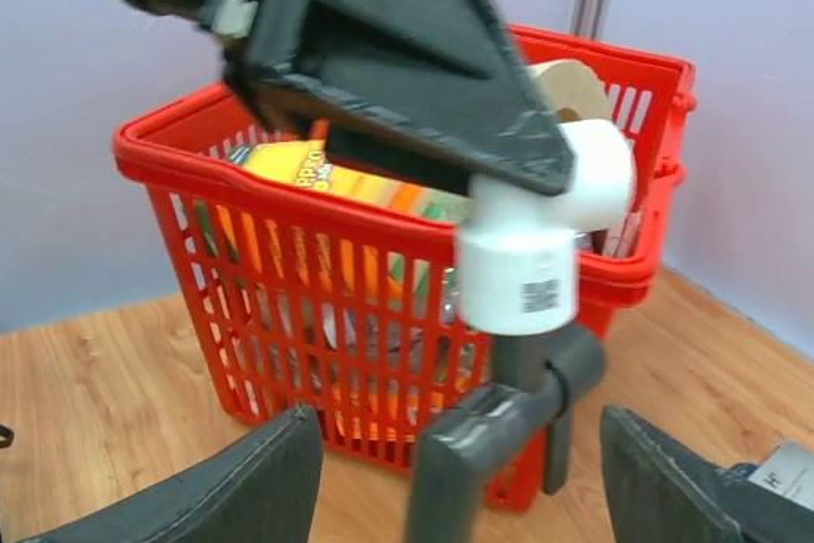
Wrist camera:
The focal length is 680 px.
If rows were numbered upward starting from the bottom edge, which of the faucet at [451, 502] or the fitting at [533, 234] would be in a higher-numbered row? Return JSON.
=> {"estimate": "the fitting"}
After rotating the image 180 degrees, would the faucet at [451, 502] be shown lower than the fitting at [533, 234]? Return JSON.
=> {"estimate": "no"}
